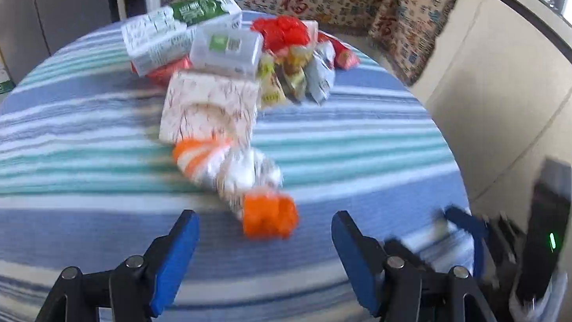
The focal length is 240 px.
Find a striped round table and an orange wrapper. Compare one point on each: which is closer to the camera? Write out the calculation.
Striped round table: pixel (71, 151), depth ≈ 19.3 cm
Orange wrapper: pixel (268, 216), depth ≈ 15.4 cm
Comparison: 15.4 < 19.3
Closer to the camera: orange wrapper
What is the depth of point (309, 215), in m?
0.197
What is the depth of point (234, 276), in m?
0.157
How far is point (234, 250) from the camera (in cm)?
16.9
